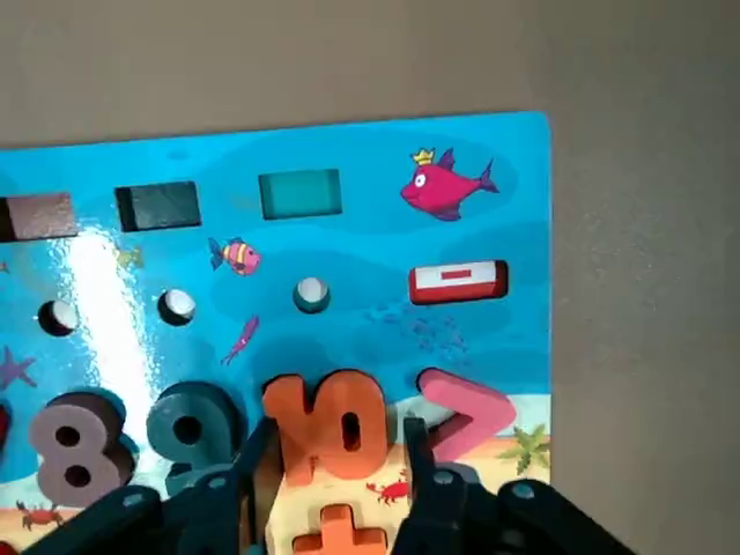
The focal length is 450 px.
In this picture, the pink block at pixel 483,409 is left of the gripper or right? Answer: right
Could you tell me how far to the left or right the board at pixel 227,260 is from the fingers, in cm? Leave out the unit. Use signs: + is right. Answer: -3.9
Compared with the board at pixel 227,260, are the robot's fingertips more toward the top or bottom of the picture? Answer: bottom
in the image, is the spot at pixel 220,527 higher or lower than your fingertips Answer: lower
